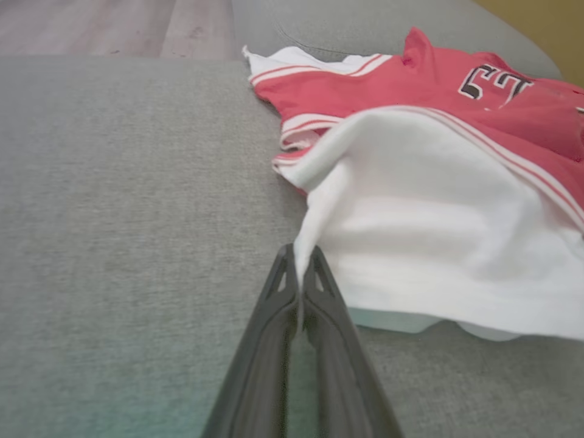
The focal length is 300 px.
Relative to the camera, is point (x=300, y=168) farther off than point (x=64, y=137)? Yes or no? No.
Measure how much further back point (x=111, y=92) is relative to point (x=145, y=308). Measure in cm. 9.4 centimeters.
Check: point (x=6, y=281) nearer than 4.7 centimeters to camera? Yes or no? No.
Range to point (x=476, y=117)? Measure in cm. 13.3 centimeters.
does point (x=92, y=399) exceed 3.5 centimeters in distance from the camera
Yes or no? Yes.
